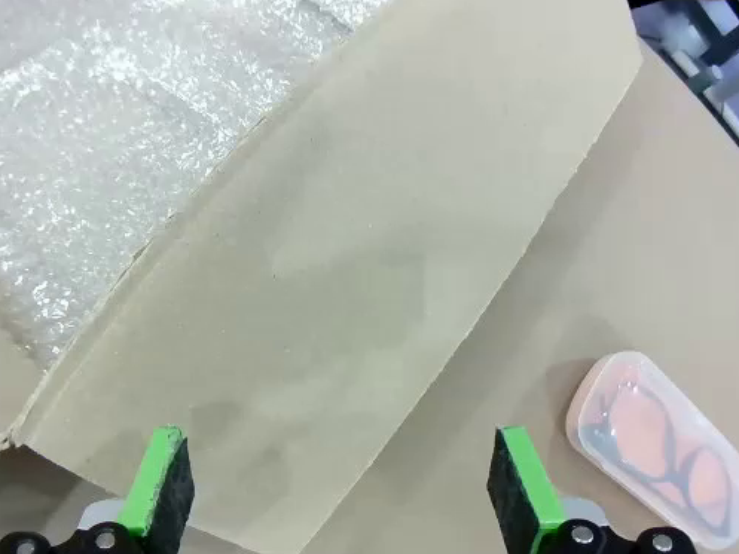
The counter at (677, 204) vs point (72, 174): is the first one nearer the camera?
no
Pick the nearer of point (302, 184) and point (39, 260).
point (302, 184)
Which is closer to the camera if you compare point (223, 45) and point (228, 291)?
point (228, 291)
